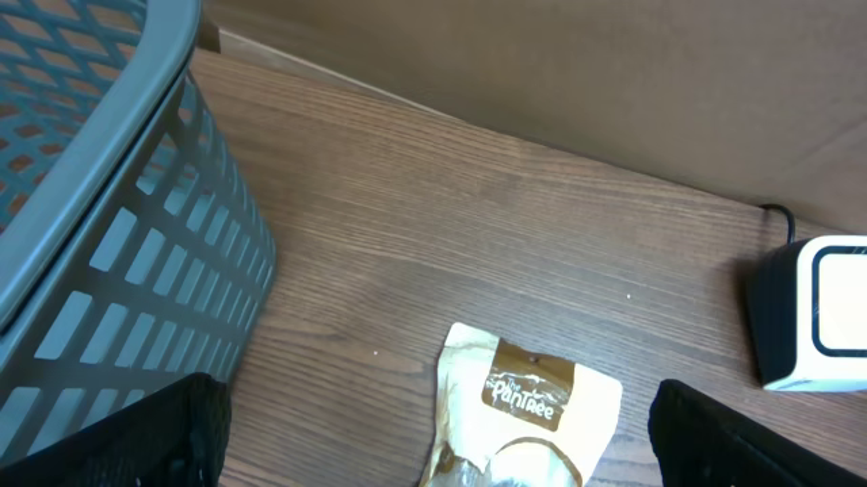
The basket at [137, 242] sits 160mm from the gripper's fingertips.
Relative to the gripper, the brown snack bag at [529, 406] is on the right.
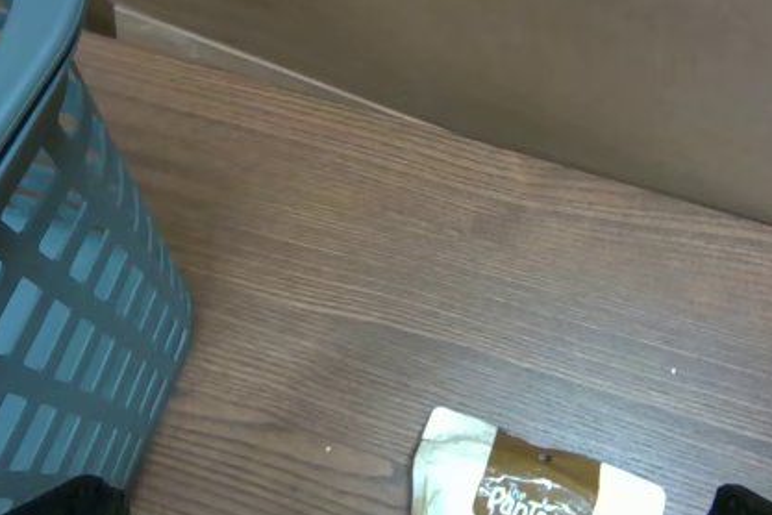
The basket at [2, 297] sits 160mm from the gripper's fingertips.
